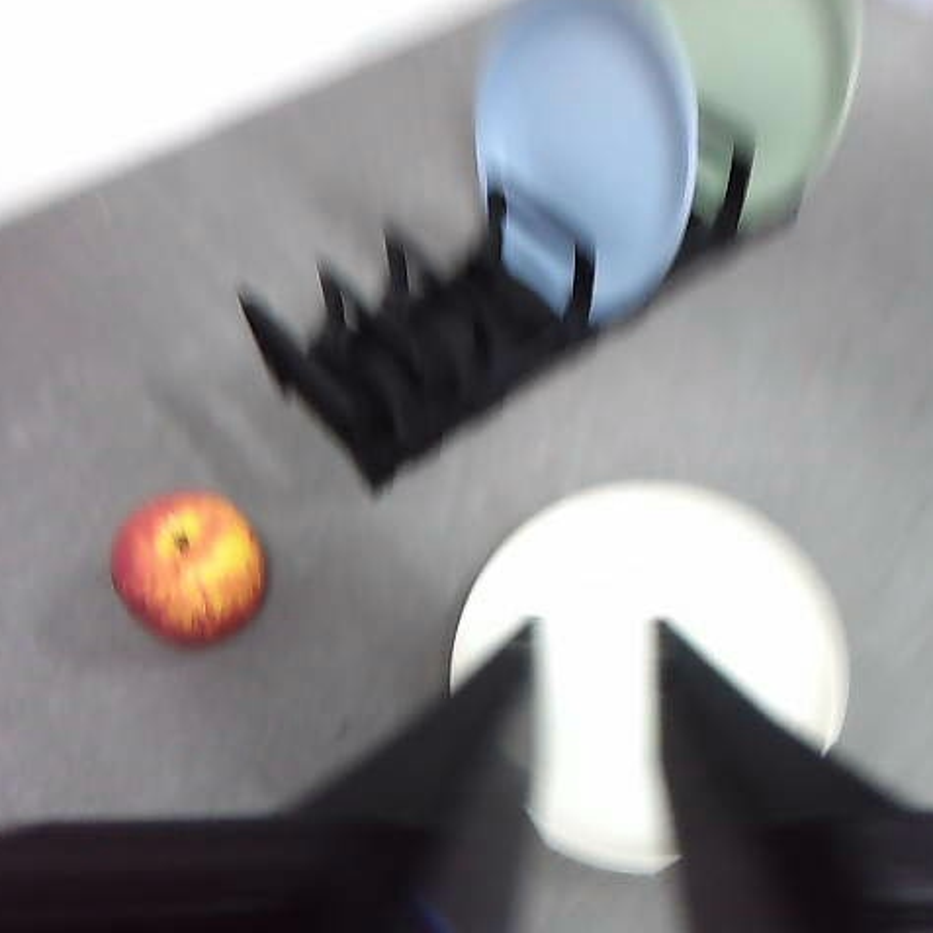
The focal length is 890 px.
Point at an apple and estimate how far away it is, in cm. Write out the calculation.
Location: (186, 552)
Opposite edges: (147, 503), (233, 633)
Size in pixels = sqrt((233 - 147)^2 + (633 - 503)^2) = 156 px
Actual size ≈ 8.1 cm
Depth = focal length * actual size / size in pixels = 890 * 8.1 / 156 = 46.2 cm
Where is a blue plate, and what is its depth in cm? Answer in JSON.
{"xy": [587, 106], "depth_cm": 58.3}
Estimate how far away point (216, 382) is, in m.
0.60
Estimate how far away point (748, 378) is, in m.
0.61
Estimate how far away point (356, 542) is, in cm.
52.7
